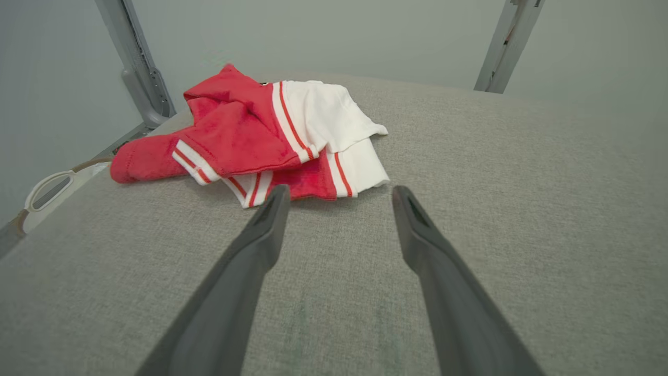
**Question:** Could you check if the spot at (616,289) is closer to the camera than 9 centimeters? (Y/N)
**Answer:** N

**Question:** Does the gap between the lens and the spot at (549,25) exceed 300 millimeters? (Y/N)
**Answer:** Y

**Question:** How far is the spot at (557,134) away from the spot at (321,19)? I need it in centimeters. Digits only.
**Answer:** 56.1

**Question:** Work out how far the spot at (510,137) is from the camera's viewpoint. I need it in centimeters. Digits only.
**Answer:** 27.6

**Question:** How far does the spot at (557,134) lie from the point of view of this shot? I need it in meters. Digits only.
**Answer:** 0.285

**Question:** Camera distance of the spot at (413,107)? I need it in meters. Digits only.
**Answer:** 0.323

